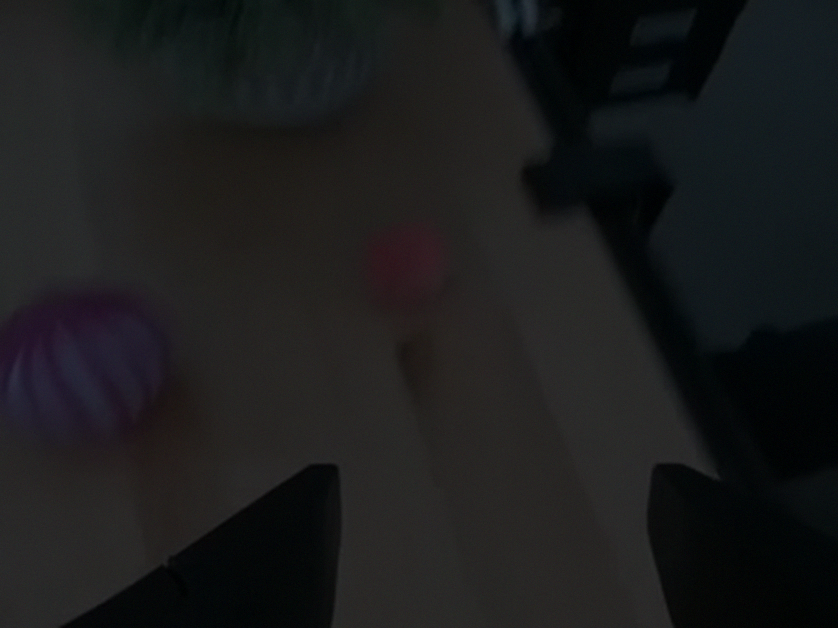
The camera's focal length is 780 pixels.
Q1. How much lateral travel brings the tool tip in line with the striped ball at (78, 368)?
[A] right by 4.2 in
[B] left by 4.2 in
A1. [B] left by 4.2 in

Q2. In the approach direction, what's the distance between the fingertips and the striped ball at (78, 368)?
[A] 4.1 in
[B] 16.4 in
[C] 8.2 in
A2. [A] 4.1 in

